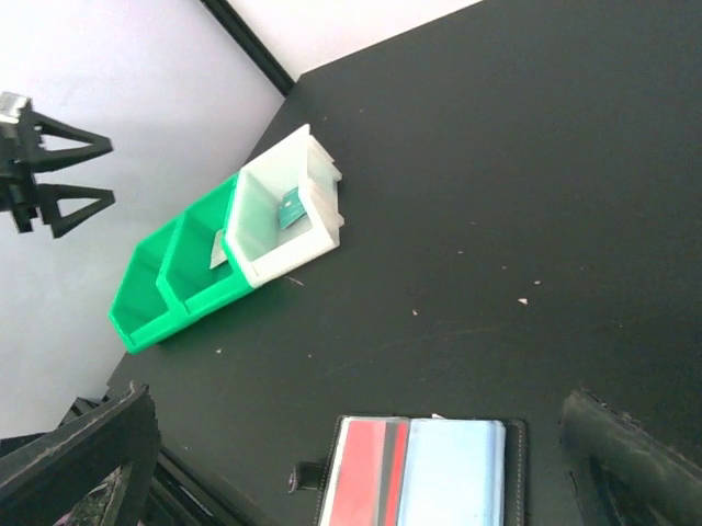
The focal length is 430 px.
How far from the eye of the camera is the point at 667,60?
0.366 m

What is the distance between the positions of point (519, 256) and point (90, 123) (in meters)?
0.680

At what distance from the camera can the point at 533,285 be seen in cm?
32.5

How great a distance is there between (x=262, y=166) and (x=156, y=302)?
274 millimetres

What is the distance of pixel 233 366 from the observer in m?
0.494

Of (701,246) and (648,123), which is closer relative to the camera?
(701,246)

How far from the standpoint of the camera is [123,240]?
2.378 feet

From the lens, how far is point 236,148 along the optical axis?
87.0 cm

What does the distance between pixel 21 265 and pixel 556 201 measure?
27.99 inches

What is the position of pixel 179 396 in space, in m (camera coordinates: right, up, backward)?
(-0.207, -0.163, -0.528)

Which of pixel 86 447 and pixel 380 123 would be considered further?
pixel 380 123

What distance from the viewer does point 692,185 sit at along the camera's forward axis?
11.60 inches

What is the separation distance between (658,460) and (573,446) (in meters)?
0.026

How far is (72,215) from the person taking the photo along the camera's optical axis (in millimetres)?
483

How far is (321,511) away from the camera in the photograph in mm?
320

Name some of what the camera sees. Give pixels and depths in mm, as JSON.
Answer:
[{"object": "holder", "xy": [422, 470], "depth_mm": 291}, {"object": "tray", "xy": [143, 318], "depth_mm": 625}]

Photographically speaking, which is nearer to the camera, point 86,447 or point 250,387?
point 86,447

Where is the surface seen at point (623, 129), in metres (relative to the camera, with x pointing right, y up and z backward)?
(0.231, 0.112, -0.353)
